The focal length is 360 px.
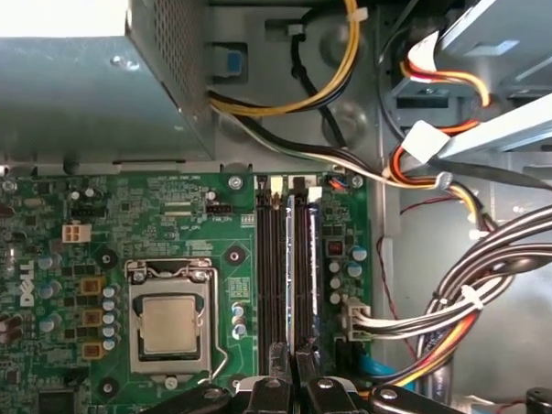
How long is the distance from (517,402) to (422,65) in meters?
0.207

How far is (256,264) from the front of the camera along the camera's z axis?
0.696 ft

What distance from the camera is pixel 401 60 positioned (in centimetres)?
18.8

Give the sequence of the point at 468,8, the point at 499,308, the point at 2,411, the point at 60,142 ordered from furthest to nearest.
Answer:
the point at 499,308, the point at 2,411, the point at 60,142, the point at 468,8

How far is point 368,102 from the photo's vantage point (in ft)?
0.769

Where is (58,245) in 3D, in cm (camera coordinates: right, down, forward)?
(-12.4, 2.2, 20.2)

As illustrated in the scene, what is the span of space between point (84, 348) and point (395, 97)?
0.238 m

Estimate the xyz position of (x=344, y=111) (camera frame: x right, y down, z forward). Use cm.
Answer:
(4.4, -6.1, 23.4)

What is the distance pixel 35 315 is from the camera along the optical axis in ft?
0.675

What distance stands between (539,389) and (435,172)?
0.147m

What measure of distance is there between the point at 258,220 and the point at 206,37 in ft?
0.348

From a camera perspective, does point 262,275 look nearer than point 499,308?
Yes

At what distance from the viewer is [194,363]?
204mm

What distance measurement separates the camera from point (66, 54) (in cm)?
8.2

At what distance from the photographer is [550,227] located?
0.495ft

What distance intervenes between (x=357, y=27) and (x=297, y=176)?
85mm

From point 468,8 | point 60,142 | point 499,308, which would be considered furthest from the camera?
point 499,308

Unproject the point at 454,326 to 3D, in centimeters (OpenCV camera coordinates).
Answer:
(8.3, 5.6, 16.7)

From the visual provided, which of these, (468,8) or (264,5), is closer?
(468,8)

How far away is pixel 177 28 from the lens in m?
0.124

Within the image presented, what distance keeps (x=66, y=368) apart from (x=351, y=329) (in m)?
0.165

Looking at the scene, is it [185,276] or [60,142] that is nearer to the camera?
[60,142]

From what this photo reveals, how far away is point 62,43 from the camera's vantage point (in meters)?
0.077
